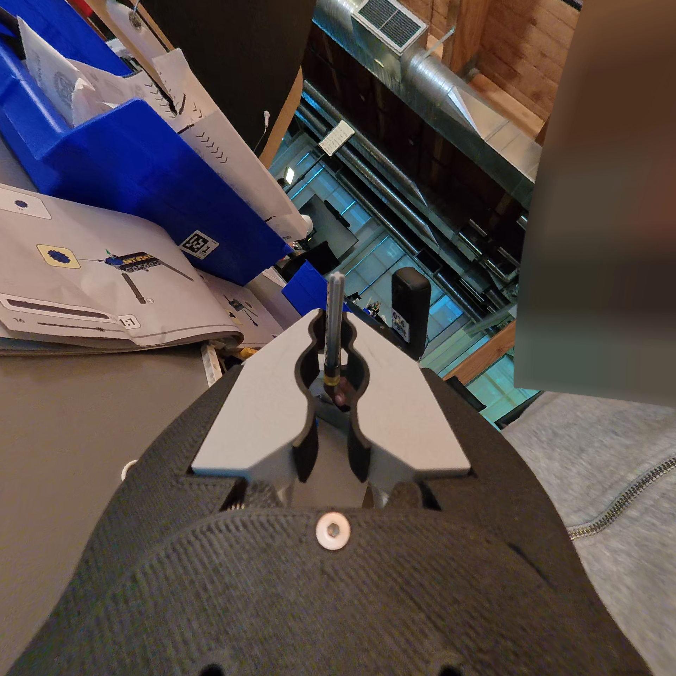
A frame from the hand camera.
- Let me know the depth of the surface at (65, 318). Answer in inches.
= 5.4
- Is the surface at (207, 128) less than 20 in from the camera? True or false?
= true
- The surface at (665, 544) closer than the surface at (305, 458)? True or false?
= false
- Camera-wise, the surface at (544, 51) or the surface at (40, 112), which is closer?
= surface at (40, 112)
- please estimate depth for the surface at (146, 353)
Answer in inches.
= 7.1
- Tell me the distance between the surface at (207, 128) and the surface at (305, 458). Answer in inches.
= 10.7
